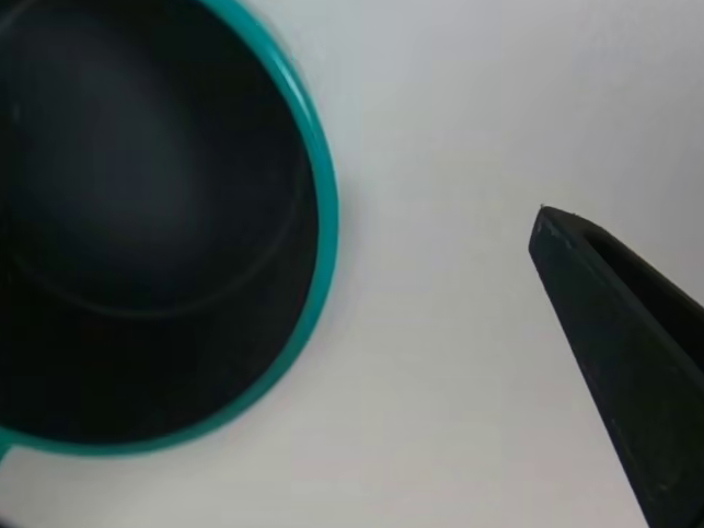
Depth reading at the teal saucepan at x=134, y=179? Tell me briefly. I'd say 19.7 centimeters.
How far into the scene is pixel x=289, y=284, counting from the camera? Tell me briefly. 19.2 centimeters.
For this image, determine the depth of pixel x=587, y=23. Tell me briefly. Close to 18.7 centimeters.
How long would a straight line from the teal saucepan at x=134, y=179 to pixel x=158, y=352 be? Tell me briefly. It's about 5.1 centimeters.
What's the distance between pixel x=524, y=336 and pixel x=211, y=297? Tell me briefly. My estimate is 9.2 centimeters.
